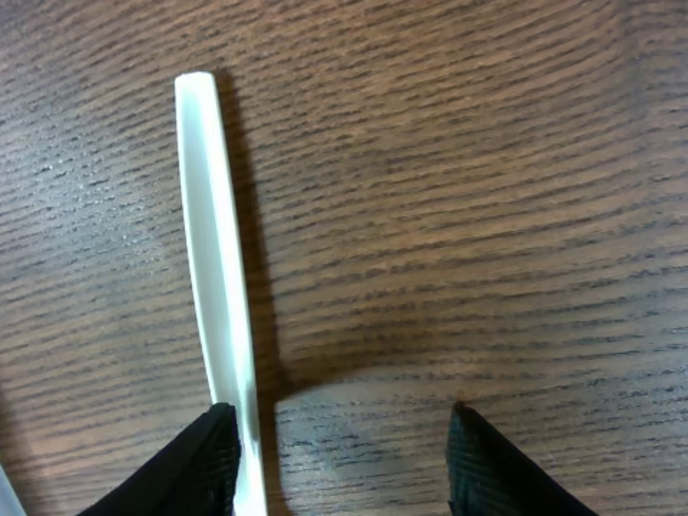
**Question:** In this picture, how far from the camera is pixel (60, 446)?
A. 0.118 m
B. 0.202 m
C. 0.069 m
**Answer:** A. 0.118 m

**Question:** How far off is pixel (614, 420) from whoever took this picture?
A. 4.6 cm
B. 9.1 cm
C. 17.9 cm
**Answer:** B. 9.1 cm

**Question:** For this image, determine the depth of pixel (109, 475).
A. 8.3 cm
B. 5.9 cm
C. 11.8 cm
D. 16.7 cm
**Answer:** C. 11.8 cm

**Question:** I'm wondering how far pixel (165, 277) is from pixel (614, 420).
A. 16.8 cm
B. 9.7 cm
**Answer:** B. 9.7 cm

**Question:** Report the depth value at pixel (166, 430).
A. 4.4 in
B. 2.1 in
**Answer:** A. 4.4 in

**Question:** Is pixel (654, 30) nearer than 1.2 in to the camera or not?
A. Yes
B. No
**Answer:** B. No

